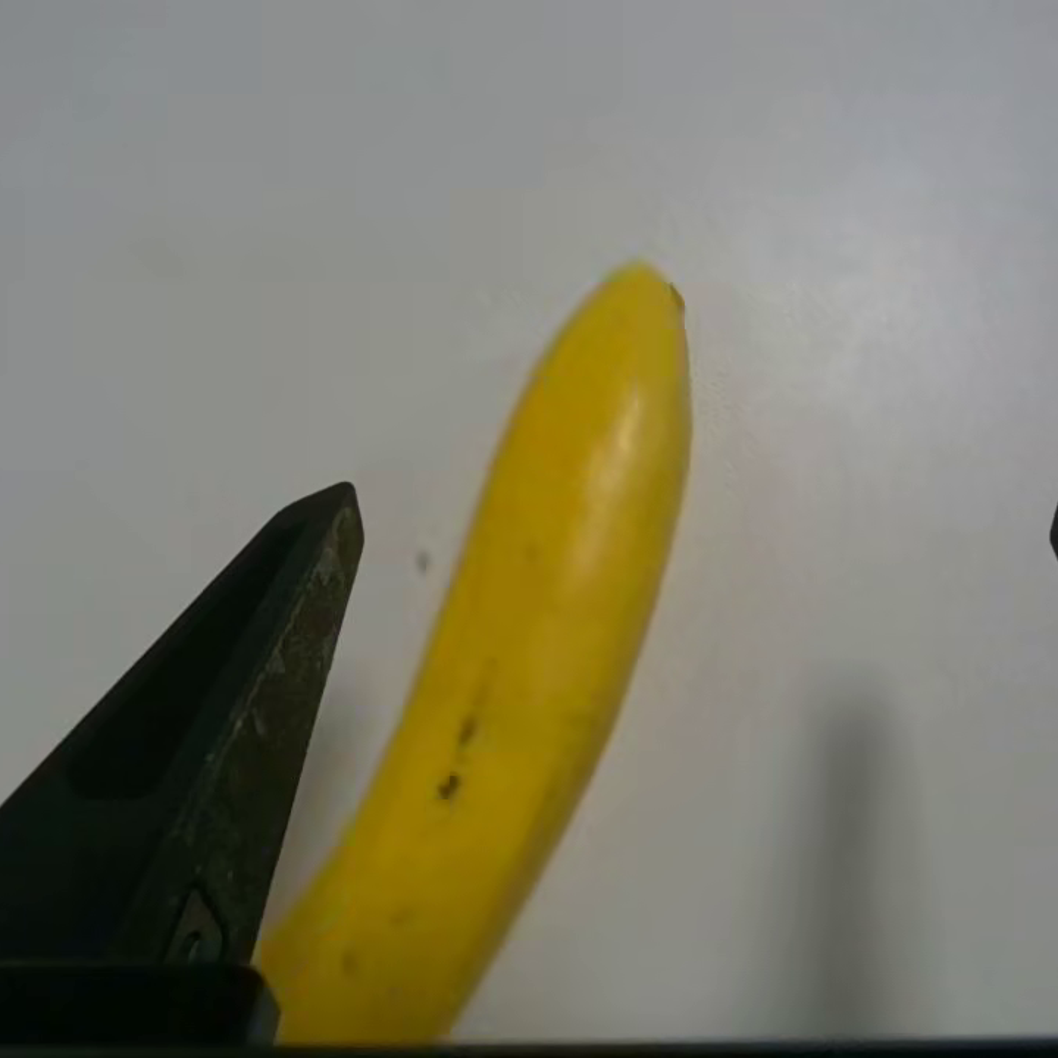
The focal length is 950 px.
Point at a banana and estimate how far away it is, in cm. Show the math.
Position in the image: (393, 930)
Edges: (431, 638), (611, 723)
Size in pixels = sqrt((611 - 431)^2 + (723 - 638)^2) = 199 px
Physical size ≈ 3.3 cm
Depth = focal length * physical size / size in pixels = 950 * 3.3 / 199 = 15.8 cm
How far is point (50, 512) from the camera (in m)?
0.194
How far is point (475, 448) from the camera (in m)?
0.195
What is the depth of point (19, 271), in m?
0.202
